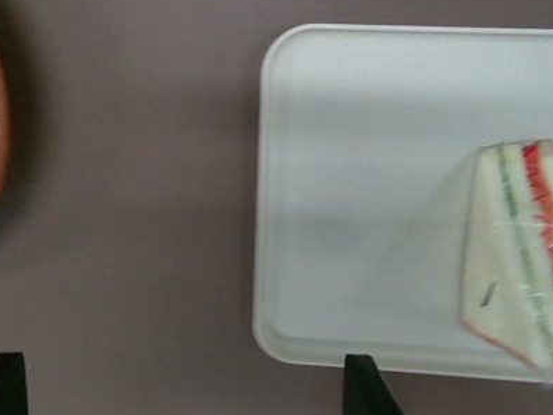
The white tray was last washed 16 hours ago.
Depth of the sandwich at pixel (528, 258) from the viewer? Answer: about 34.7 cm
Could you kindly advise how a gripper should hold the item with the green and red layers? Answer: Gently, without squashing it
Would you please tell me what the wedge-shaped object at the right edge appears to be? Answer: It appears to be a triangular sandwich, possibly a toy one.
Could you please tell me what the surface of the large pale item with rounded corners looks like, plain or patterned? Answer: Plain, with no pattern
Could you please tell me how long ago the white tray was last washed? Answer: 16 hours ago
